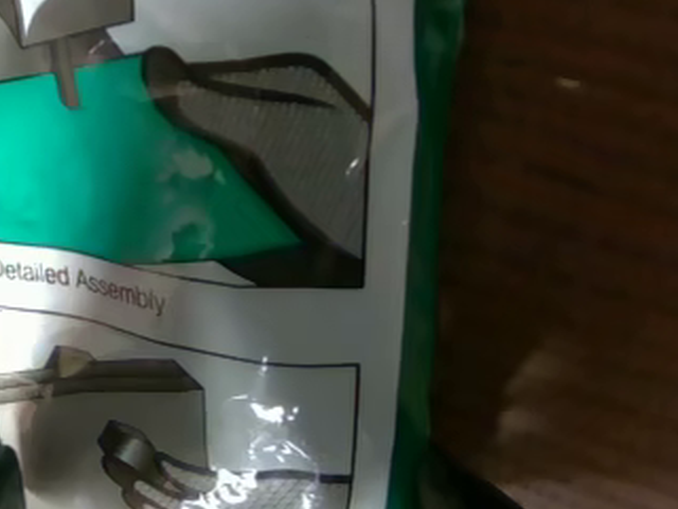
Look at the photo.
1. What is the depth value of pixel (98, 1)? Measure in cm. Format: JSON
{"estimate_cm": 6.4}
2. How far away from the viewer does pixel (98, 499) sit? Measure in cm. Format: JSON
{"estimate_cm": 9.0}
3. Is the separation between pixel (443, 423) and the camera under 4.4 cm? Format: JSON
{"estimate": false}
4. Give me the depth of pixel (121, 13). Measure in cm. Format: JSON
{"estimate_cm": 6.4}
